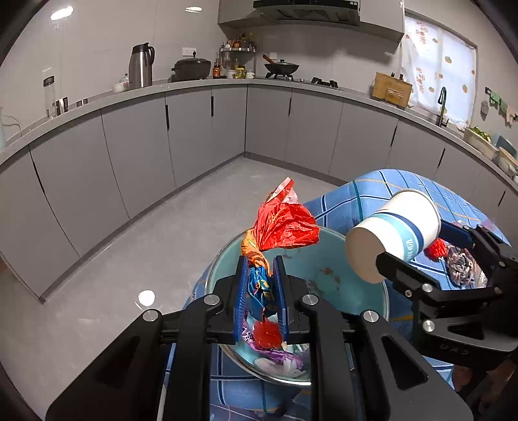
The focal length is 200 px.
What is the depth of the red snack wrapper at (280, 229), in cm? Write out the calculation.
Real size: about 5.1 cm
Edges: (259, 209), (298, 246)
Apparent size = sqrt((298 - 259)^2 + (246 - 209)^2) = 54 px
Distance from the camera = focal length * real size / apparent size = 200 * 5.1 / 54 = 18.9 cm
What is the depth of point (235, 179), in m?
1.581
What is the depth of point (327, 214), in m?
0.379
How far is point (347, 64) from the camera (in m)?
1.378
